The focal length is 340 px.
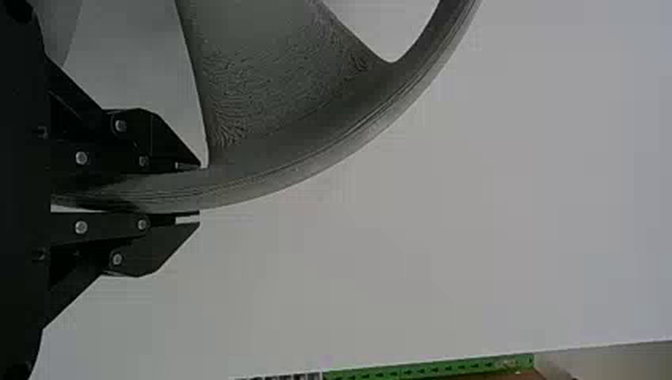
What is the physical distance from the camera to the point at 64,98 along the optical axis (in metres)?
0.10

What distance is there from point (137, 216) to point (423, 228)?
0.642ft

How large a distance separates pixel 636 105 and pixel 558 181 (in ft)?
0.28

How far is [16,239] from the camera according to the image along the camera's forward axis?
69 millimetres

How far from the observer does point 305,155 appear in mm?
116

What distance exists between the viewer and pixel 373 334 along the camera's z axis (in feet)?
0.85

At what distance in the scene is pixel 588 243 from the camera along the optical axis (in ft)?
0.86

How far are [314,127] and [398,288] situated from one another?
171 mm

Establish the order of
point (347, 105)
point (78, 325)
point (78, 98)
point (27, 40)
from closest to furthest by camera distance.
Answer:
point (27, 40)
point (78, 98)
point (347, 105)
point (78, 325)

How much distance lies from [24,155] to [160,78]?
189 millimetres

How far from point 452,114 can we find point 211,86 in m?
0.18

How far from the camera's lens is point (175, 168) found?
0.13m

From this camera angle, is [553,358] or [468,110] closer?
[468,110]

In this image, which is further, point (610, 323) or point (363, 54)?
point (610, 323)

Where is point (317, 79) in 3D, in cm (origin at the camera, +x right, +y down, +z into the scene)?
(-0.8, -4.6, 14.0)

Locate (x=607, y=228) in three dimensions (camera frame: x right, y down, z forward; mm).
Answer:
(211, 28, 264)

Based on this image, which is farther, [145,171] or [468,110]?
[468,110]

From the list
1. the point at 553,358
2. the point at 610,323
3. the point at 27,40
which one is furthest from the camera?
the point at 553,358

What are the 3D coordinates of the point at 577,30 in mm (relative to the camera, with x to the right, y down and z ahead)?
(180, -122, 254)

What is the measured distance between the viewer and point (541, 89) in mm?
255

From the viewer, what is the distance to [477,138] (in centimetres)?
25.4

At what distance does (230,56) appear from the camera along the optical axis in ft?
0.45

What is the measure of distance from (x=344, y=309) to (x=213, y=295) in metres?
0.10
